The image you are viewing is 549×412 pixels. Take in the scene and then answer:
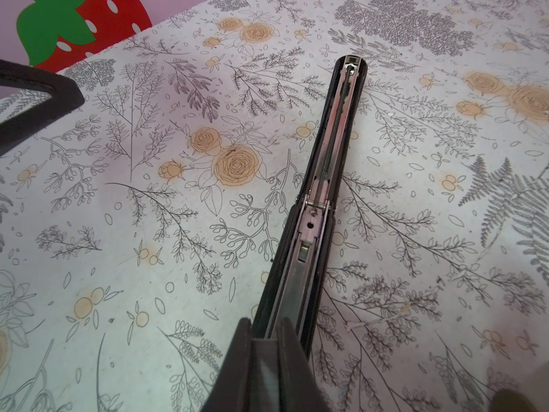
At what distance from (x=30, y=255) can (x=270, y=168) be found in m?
0.190

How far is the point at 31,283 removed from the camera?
0.510 ft

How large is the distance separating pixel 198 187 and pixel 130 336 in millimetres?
103

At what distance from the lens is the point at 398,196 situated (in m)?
0.174

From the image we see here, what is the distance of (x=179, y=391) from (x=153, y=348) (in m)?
0.027

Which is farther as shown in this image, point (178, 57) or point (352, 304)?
point (178, 57)

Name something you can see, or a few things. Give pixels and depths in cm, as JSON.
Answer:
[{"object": "black stapler", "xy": [328, 149], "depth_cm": 16.2}]

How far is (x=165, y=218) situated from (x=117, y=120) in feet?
0.403

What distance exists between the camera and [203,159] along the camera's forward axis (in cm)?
19.6

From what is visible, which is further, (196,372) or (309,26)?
(309,26)

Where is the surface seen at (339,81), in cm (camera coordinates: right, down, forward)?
(5.3, -9.6, 18.9)

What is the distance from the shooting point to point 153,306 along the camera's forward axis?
147mm

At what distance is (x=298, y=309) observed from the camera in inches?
4.70

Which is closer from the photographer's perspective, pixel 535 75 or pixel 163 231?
pixel 163 231

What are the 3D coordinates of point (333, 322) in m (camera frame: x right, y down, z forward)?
(0.034, 0.064, 0.140)

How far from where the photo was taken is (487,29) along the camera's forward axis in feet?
0.841

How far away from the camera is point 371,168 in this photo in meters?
0.185

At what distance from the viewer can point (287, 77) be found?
23.6 cm
